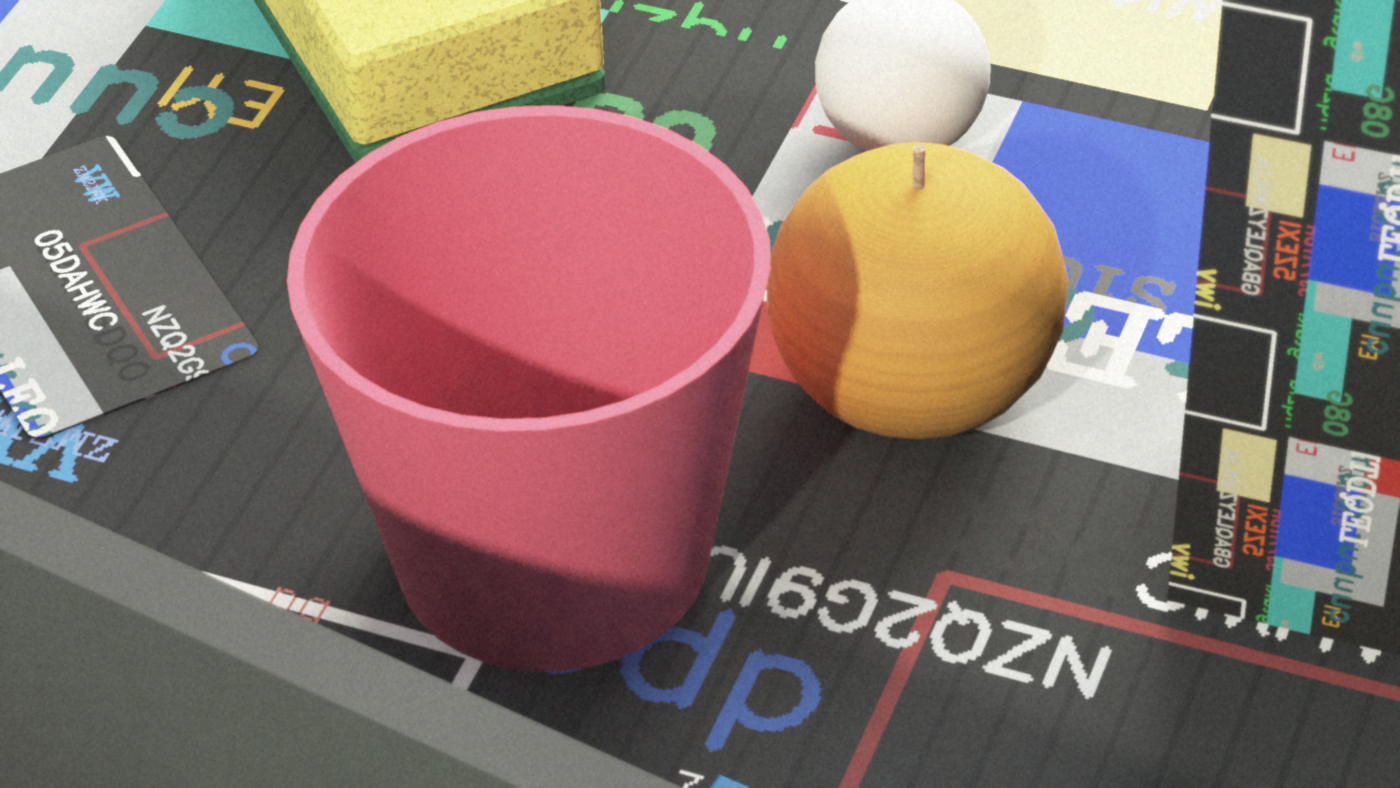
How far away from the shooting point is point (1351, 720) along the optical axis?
0.705 meters

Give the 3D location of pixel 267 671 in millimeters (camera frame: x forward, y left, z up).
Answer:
(562, 67, -43)

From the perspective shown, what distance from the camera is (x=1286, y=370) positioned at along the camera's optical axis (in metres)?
0.674

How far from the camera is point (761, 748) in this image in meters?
0.704

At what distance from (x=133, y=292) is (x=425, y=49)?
0.281 feet

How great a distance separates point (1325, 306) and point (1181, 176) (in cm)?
16.5

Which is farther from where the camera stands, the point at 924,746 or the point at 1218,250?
the point at 924,746

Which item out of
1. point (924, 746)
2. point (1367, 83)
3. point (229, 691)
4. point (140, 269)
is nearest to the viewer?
point (229, 691)

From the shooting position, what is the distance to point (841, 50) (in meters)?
0.807

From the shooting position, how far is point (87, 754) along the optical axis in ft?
2.004

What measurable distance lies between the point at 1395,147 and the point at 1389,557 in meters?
0.102

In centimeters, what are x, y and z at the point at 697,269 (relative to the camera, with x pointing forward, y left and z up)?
(71.8, 0.1, 2.5)

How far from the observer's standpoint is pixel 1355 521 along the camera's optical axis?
2.278 ft

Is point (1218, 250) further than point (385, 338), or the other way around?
point (385, 338)

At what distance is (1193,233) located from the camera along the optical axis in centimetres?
80.8

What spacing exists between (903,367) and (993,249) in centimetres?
3.0

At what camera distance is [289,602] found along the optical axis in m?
0.735
